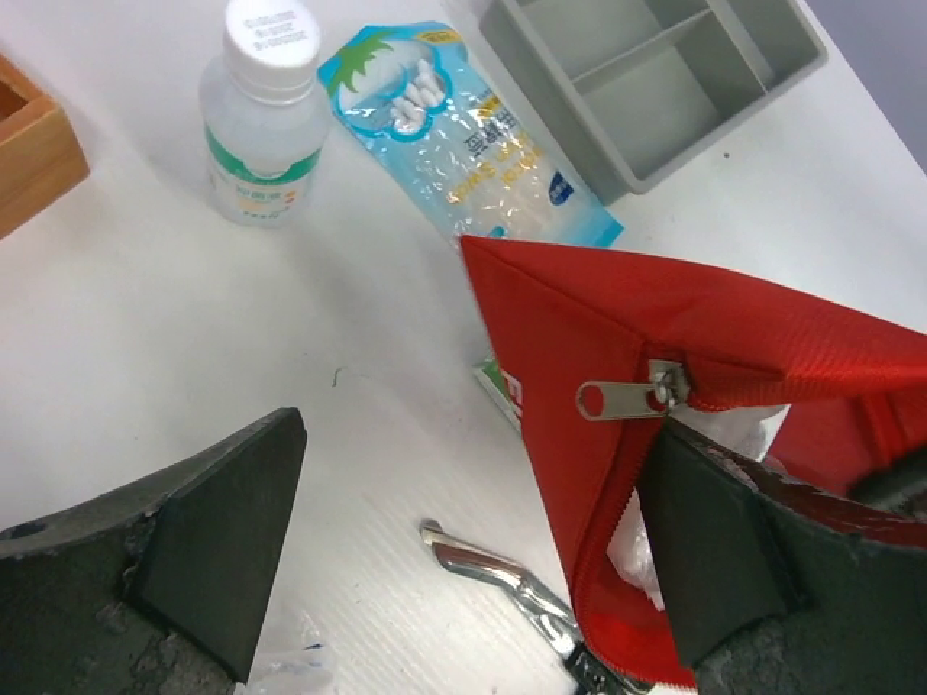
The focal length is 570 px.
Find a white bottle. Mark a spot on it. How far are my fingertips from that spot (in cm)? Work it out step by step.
Where the fingertips would meet: pixel (463, 419), depth ~ 14.9 cm
White bottle: pixel (262, 100), depth ~ 18.4 cm
Forward = object depth - fingertip depth = 18.4 - 14.9 = 3.5 cm
Right of the fingertips ~ -6.6 cm
Down from the fingertips ~ -10.0 cm
Straight-line distance = sqrt(forward**2 + right**2 + down**2) = sqrt(3.5**2 + (-6.6)**2 + (-10.0)**2) = 12.5 cm
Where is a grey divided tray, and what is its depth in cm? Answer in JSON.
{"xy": [635, 83], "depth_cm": 36.7}
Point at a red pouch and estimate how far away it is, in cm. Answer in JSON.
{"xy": [574, 317], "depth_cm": 13.0}
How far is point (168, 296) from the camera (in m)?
0.236
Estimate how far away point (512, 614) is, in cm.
26.4
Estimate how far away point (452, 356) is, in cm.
28.0
